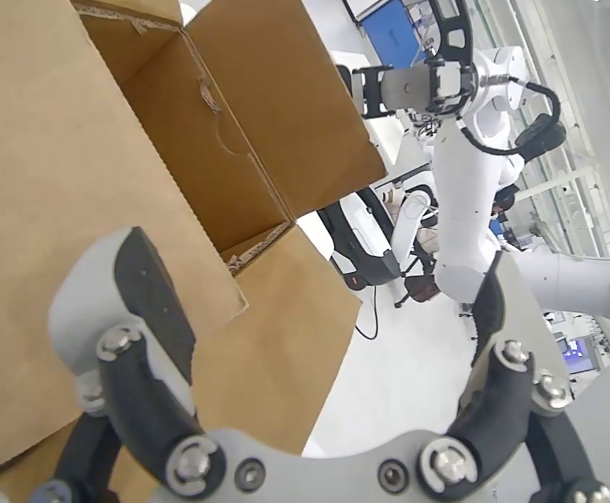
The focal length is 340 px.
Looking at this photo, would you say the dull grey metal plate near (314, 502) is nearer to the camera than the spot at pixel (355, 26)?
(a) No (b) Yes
(b)
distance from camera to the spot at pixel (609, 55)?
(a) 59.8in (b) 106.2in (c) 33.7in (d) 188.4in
(d)
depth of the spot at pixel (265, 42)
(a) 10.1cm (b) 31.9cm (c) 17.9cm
(b)
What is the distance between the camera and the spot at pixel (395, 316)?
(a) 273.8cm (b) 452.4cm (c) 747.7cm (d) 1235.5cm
(a)
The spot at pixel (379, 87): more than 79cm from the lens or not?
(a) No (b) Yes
(a)
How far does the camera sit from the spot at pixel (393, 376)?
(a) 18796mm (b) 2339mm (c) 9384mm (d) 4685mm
(b)
